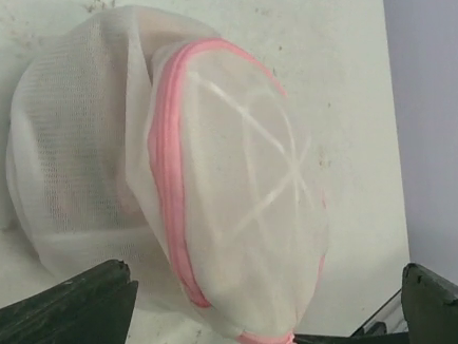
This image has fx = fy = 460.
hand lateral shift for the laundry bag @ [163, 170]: 4cm to the left
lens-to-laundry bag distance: 17cm
